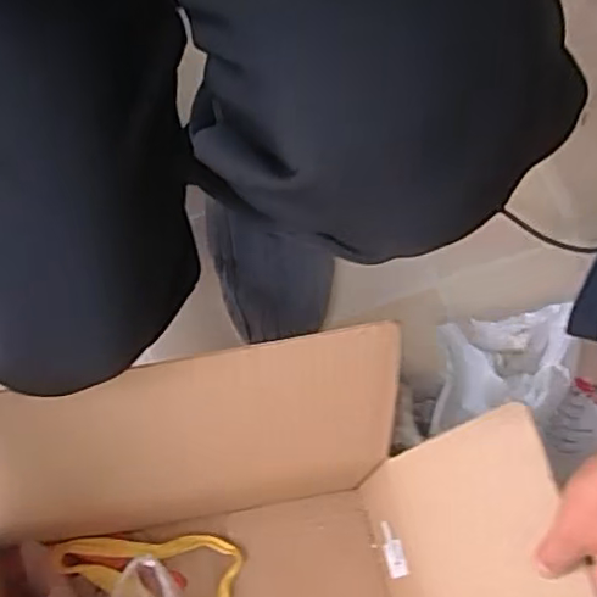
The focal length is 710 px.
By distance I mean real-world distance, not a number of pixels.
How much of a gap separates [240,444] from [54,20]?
32.3 centimetres

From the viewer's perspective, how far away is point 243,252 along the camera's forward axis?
0.687 metres

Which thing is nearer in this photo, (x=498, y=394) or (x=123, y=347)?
(x=123, y=347)

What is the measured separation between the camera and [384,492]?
594 millimetres

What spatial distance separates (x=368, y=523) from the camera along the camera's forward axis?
650 mm

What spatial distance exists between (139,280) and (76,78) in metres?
0.110

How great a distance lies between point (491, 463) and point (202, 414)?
20.4 centimetres

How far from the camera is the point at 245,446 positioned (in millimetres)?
561

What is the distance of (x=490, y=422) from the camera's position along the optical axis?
0.510m

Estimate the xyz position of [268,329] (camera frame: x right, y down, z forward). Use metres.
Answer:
(-0.030, 0.031, 0.671)

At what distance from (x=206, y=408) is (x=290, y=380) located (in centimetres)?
6.5

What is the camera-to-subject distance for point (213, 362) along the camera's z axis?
19.11 inches

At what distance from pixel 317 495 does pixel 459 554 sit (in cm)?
15.6

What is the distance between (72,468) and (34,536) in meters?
0.086

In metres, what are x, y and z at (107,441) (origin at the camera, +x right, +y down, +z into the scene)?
(-0.143, 0.107, 0.511)

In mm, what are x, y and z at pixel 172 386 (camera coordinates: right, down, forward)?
(-89, 63, 494)

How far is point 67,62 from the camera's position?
0.379 metres

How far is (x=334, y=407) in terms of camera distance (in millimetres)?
540

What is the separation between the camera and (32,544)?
54.5 centimetres
